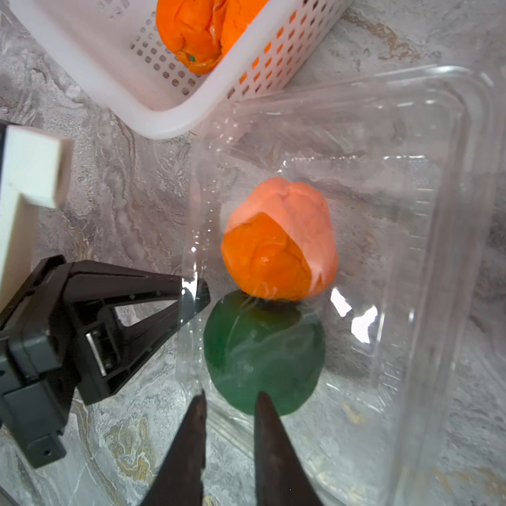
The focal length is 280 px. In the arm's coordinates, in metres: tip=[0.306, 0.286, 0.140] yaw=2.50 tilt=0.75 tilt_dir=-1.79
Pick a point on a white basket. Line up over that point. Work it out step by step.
White basket: pixel (98, 37)
Going straight down, the gripper lands at: (263, 378)
Error right in the picture ~ -0.172 m
Error up in the picture ~ 0.280 m
Picture right, in the arm's axes = (cos(yaw), sin(yaw)) = (cos(2.50), sin(2.50)) = (-0.801, 0.598)
Picture up, in the arm's axes = (-sin(yaw), cos(yaw)) = (-0.598, -0.801)
Move = error right * picture right + error up * picture up = -0.172 * (-0.801, 0.598) + 0.280 * (-0.598, -0.801) = (-0.030, -0.327) m
Target = tip + move = (0.306, 0.286) + (-0.030, -0.327) = (0.276, -0.041) m
Distance to move = sqrt((-0.030)**2 + (-0.327)**2) = 0.328 m
Lined up already (within 0.02 m)? 0.328 >= 0.02, so no
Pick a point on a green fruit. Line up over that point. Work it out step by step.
Green fruit: pixel (264, 338)
Going straight down, the gripper lands at: (263, 378)
Error right in the picture ~ 0.000 m
Error up in the picture ~ 0.018 m
Picture right, in the arm's axes = (cos(yaw), sin(yaw)) = (cos(2.50), sin(2.50)) = (-0.801, 0.598)
Picture up, in the arm's axes = (-sin(yaw), cos(yaw)) = (-0.598, -0.801)
Move = error right * picture right + error up * picture up = 0.000 * (-0.801, 0.598) + 0.018 * (-0.598, -0.801) = (-0.011, -0.014) m
Target = tip + move = (0.306, 0.286) + (-0.011, -0.014) = (0.295, 0.272) m
Distance to move = sqrt((-0.011)**2 + (-0.014)**2) = 0.018 m
Lined up already (within 0.02 m)? 0.018 < 0.02, so yes
